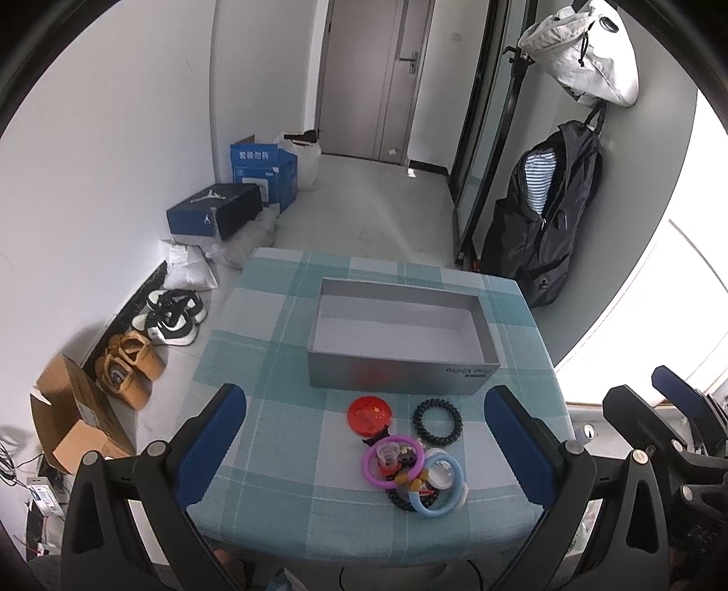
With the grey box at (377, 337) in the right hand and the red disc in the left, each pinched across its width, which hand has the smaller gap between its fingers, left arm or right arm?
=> Left arm
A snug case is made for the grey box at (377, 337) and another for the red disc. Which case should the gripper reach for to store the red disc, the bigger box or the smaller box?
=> The smaller box
